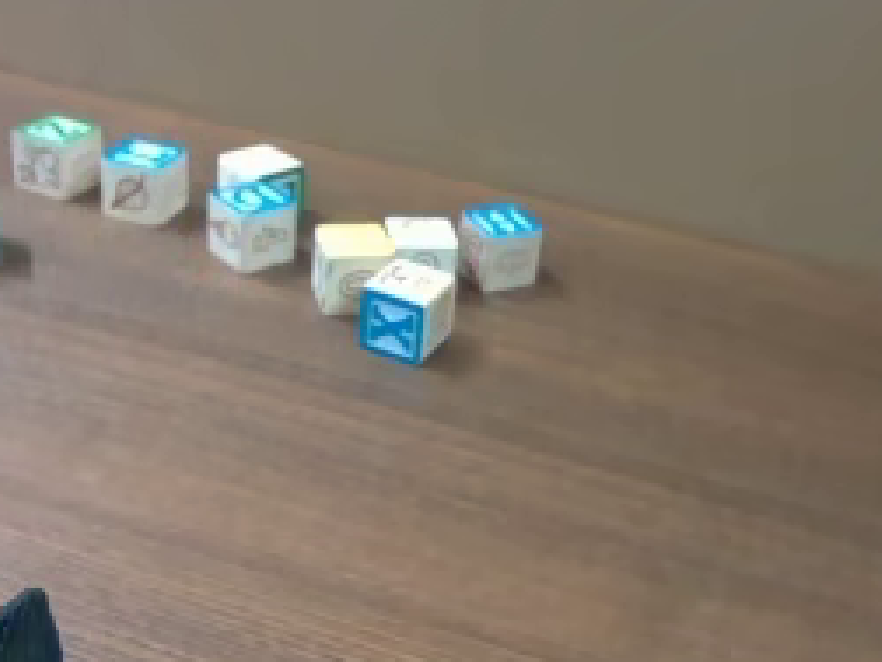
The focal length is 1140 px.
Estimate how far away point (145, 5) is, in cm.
66.0
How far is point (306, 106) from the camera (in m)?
0.666
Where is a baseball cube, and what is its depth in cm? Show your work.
Location: (250, 211)
Edge pixels: (253, 183), (253, 271)
Apparent size = 271 - 183 = 88 px
Physical size: about 4.0 cm
Distance = focal length * physical size / apparent size = 1140 * 4.0 / 88 = 51.8 cm
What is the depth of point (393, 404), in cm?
44.9
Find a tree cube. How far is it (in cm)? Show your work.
Location: (54, 145)
Edge pixels: (12, 157), (99, 157)
Apparent size = 99 - 12 = 87 px
Physical size: about 4.1 cm
Distance = focal length * physical size / apparent size = 1140 * 4.1 / 87 = 53.7 cm
